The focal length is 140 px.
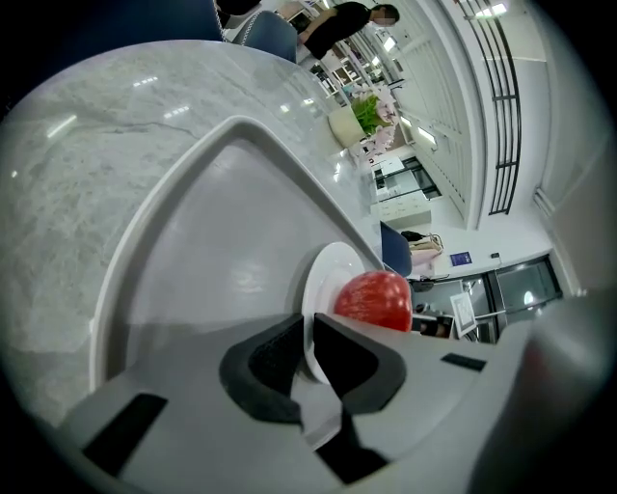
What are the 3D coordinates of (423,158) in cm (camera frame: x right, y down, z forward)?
(397.2, -296.9, 377.0)

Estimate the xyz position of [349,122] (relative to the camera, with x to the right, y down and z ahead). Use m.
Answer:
(0.115, -0.338, 0.321)

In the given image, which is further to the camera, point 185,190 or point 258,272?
point 258,272

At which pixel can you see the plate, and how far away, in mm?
[328,270], 151 mm

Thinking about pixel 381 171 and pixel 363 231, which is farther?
pixel 381 171

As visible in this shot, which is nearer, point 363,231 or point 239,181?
point 239,181

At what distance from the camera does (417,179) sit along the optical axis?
4053mm

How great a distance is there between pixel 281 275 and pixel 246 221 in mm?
51

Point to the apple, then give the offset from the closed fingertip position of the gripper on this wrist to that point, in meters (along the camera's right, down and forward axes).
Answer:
[375,299], offset (0.056, -0.002, 0.016)

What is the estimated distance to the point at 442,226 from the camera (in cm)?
292.1

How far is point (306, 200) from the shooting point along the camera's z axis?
0.524 ft

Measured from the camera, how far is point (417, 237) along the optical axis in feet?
9.05

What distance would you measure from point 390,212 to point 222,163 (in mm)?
4374

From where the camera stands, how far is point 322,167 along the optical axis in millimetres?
245

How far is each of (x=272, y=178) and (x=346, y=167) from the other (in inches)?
12.74

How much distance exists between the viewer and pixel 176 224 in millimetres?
64

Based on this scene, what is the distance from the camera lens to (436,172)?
3.36m

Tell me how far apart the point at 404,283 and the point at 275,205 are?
0.15 metres

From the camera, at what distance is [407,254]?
29.73 inches
